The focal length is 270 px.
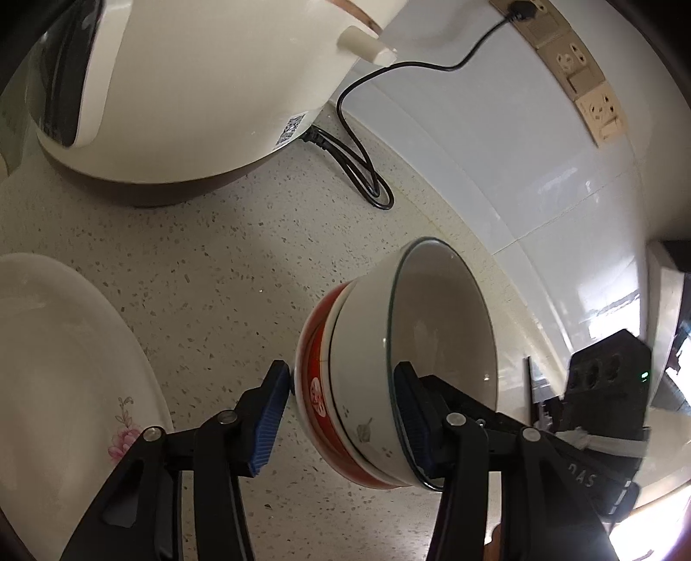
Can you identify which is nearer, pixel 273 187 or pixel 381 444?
pixel 381 444

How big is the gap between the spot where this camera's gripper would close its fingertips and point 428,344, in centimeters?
5.4

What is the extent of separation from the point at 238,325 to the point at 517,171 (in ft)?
1.317

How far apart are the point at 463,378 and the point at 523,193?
0.339 metres

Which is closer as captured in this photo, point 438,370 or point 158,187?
point 158,187

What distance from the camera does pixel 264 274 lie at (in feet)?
0.584

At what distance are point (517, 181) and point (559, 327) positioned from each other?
396mm

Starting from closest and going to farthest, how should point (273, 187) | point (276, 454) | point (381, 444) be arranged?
point (381, 444) → point (276, 454) → point (273, 187)

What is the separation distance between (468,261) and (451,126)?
0.226 metres

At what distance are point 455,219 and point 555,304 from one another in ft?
1.052

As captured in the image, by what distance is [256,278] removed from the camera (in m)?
0.173

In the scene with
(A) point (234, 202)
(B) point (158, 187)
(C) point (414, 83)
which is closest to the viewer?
(B) point (158, 187)

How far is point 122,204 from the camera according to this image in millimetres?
124

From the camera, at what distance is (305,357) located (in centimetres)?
10.4

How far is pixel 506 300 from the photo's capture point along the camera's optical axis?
45.5 centimetres

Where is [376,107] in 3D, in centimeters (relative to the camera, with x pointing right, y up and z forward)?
(4.8, 25.3, 29.1)

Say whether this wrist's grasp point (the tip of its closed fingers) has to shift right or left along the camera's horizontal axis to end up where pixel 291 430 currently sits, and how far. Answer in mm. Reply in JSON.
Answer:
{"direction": "left", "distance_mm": 30}

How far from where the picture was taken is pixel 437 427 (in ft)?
0.219

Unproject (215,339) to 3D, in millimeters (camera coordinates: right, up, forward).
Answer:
(-73, -25, 141)

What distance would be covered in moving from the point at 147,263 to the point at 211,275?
4.3 cm

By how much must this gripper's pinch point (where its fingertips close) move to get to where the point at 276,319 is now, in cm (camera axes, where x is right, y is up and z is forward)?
(-4.2, 1.9, 4.0)

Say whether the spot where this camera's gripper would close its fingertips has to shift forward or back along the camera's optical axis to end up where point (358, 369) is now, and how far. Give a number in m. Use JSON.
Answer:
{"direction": "back", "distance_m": 0.048}

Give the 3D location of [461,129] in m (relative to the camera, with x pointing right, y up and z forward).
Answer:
(0.161, 0.224, 0.282)

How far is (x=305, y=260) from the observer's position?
20.6cm

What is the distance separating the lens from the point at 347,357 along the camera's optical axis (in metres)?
0.087

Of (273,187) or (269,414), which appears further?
(273,187)

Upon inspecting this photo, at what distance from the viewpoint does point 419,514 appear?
0.164 metres
